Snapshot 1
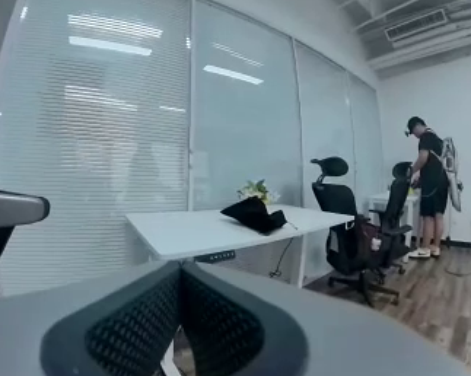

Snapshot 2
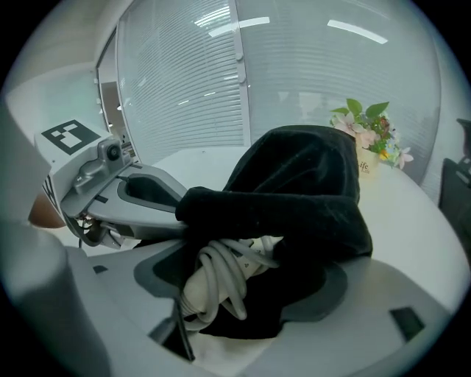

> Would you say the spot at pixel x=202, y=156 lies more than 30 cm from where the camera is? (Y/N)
Y
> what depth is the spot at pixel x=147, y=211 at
Around 7.9 cm
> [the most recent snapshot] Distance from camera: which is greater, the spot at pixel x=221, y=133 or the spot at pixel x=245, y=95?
The spot at pixel x=221, y=133
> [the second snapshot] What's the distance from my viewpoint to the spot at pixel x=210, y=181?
Around 27.1 cm
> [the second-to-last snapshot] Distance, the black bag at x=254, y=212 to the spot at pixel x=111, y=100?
Around 95.5 cm
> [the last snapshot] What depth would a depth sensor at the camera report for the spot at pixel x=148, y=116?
Around 58.8 cm
